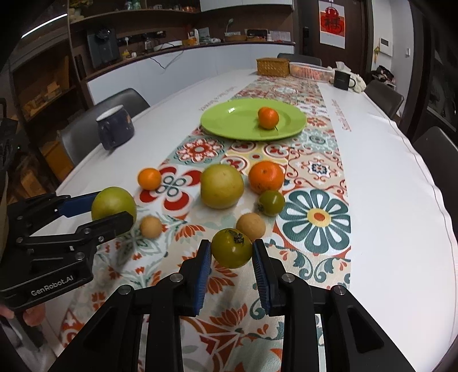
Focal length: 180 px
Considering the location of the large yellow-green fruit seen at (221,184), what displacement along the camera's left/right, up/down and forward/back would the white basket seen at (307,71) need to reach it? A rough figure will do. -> 41 centimetres to the left; 64 centimetres down; 51 centimetres back
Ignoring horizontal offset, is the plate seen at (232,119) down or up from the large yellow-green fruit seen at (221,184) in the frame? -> up
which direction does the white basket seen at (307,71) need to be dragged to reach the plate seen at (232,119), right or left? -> left
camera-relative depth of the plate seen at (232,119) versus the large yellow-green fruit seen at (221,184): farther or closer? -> farther
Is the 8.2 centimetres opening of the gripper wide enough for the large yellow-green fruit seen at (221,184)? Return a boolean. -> true
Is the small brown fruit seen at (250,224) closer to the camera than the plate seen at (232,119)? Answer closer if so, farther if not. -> closer
